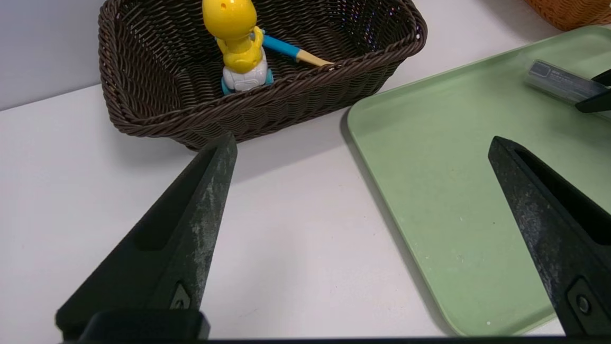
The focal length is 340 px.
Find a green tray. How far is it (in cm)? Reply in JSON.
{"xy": [424, 126], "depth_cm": 38.2}
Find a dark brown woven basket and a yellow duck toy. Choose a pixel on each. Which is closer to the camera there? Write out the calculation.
Dark brown woven basket: at (337, 8), depth ≈ 45.1 cm
Yellow duck toy: at (229, 12), depth ≈ 31.8 cm
Comparison: 31.8 < 45.1
Closer to the camera: yellow duck toy
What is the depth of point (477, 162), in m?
0.35
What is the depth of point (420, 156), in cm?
36.3
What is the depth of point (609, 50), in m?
0.43
